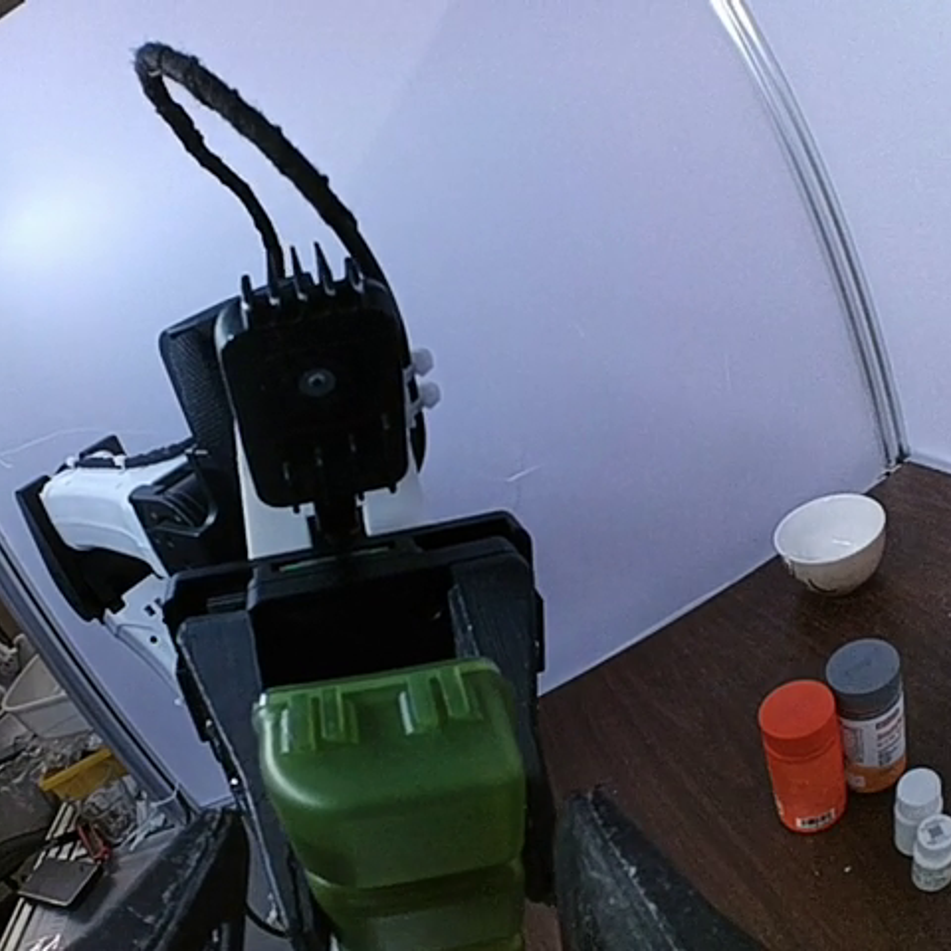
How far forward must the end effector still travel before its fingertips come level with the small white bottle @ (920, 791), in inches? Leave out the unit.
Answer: 4.7
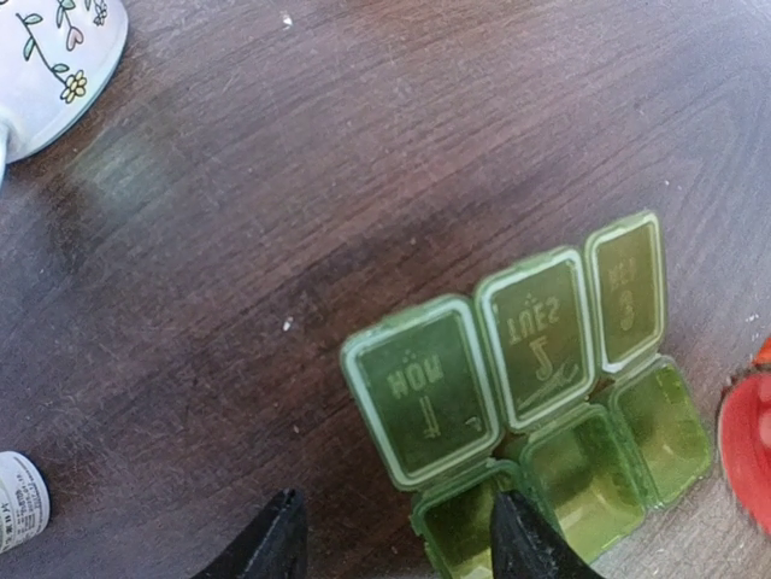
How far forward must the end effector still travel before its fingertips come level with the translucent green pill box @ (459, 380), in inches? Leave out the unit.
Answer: 0.3
